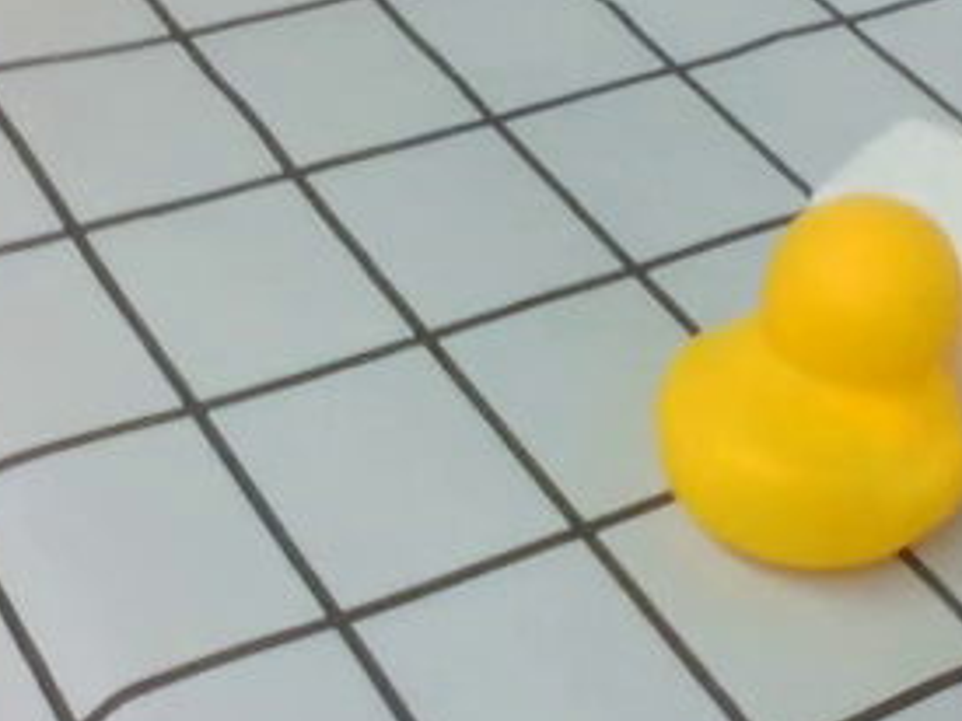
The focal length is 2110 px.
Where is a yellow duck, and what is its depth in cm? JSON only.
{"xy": [816, 446], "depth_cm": 29.0}
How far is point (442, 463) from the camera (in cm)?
30.8
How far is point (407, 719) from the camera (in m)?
0.28
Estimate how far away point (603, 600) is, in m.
0.29
